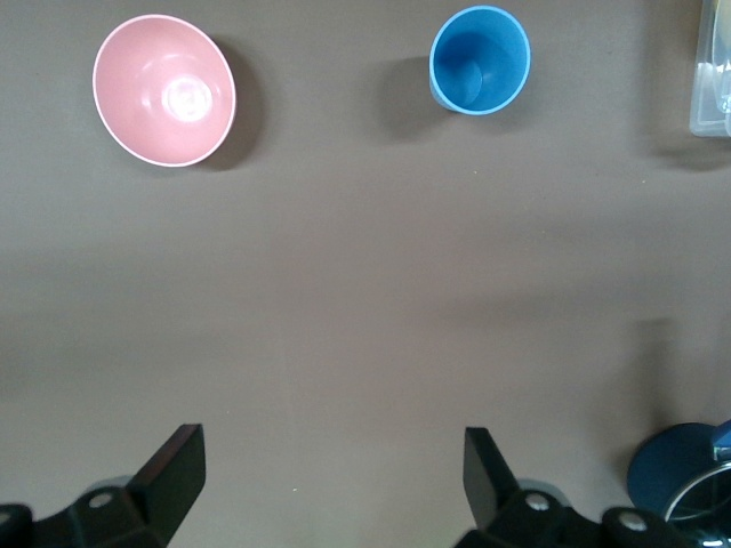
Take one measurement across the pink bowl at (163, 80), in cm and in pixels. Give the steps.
Real span ≈ 13.4 cm
Edge pixels: (94, 90), (234, 90)
Span in the image = 234 - 94 = 140 px
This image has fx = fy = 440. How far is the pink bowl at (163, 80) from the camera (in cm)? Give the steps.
Distance from the camera = focal length × real span / span in the image = 440 × 13.4 / 140 = 42.1 cm
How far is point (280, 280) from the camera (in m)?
0.524
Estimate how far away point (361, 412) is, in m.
0.571
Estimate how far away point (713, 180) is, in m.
0.492
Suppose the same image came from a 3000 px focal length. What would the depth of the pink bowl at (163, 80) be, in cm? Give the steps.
Distance from the camera = focal length × real span / span in the image = 3000 × 13.4 / 140 = 287.1 cm
